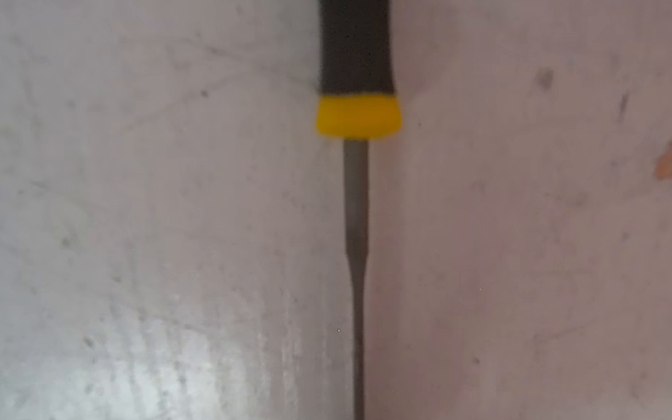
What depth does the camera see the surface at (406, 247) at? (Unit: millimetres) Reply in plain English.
The camera is 85 millimetres from the surface at (406, 247).
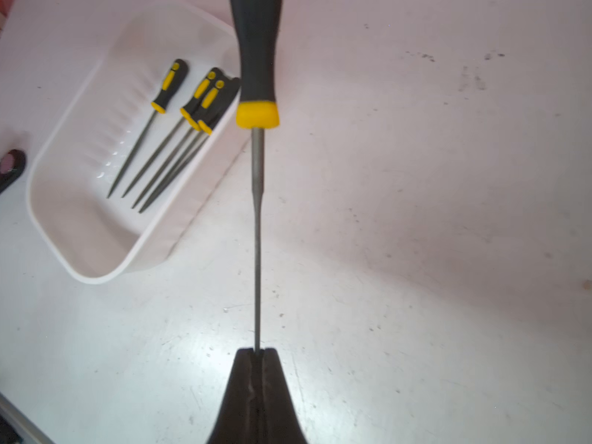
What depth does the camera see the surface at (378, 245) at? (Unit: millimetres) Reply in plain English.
The camera is 230 millimetres from the surface at (378, 245).
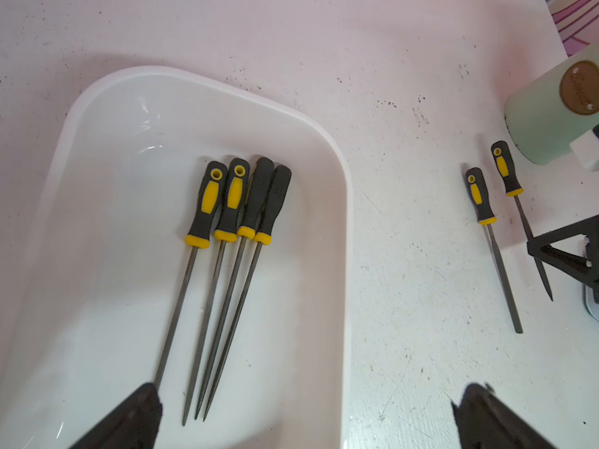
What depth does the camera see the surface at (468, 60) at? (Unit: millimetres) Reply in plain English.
The camera is 421 millimetres from the surface at (468, 60).
